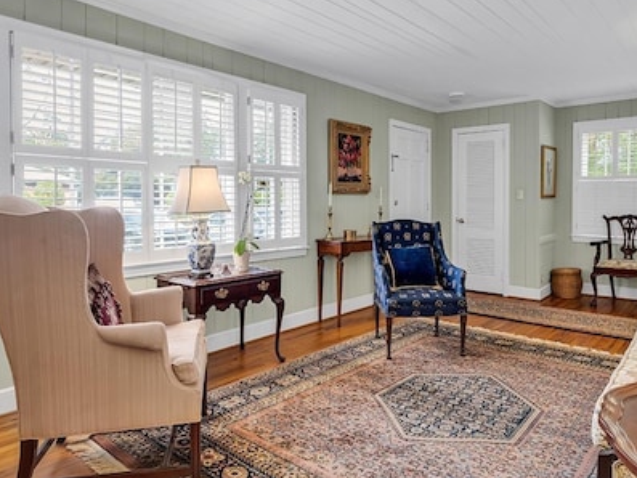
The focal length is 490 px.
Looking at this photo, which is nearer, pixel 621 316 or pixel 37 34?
pixel 37 34

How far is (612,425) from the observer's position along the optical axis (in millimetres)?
1094

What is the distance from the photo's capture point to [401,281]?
3.94 meters

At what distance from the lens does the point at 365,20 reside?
3224 millimetres

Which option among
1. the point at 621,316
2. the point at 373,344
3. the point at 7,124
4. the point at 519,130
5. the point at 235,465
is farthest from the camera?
the point at 519,130

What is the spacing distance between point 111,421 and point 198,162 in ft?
6.80

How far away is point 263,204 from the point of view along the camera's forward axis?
4156 mm

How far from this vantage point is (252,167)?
13.3ft

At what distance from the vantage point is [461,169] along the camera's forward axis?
607cm

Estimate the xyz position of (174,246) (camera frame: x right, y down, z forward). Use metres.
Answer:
(-1.01, 0.04, 3.56)

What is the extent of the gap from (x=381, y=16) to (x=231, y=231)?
6.45 feet

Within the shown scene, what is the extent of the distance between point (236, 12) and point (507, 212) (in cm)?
397

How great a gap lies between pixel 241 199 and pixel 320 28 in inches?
57.5

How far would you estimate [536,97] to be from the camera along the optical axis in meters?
5.39

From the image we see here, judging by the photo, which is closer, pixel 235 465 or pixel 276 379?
pixel 235 465

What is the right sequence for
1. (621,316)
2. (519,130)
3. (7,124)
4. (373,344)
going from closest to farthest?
1. (7,124)
2. (373,344)
3. (621,316)
4. (519,130)

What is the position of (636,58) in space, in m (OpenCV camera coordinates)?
(2.75, -1.56, 3.99)

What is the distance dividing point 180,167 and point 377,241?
1.62 metres

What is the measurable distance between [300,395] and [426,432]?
0.80 meters

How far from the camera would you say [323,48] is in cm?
386

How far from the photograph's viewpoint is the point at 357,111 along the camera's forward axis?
5001 millimetres

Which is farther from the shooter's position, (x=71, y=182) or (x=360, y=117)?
(x=360, y=117)

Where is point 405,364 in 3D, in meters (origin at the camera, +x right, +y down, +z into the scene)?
(0.61, 0.87, 3.44)
